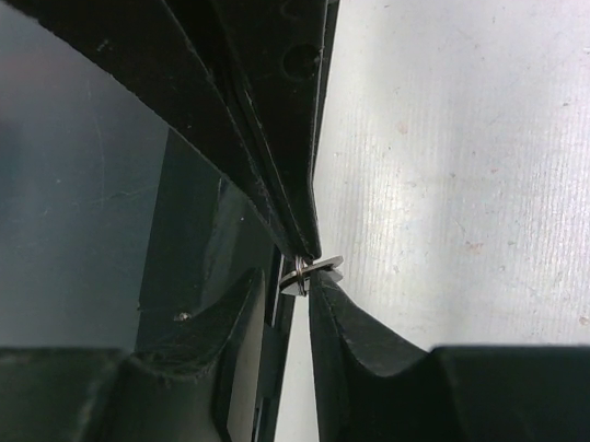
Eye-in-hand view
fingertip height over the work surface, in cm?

About 18.0 cm.

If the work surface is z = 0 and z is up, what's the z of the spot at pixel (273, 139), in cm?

About 22.7 cm.

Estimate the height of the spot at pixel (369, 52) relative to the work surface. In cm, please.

About 0.0 cm.

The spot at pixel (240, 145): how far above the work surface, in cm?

About 23.0 cm.

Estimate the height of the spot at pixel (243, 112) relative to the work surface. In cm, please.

About 23.5 cm.

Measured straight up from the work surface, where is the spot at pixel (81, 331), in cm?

About 0.0 cm.

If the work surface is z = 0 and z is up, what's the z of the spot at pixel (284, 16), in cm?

About 25.3 cm.

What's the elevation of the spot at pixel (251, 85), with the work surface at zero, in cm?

About 24.2 cm.

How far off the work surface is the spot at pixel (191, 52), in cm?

About 25.6 cm.

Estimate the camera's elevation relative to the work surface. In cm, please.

About 31.6 cm.

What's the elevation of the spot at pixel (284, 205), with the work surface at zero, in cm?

About 20.6 cm.

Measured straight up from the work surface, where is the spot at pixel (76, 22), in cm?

About 27.4 cm.

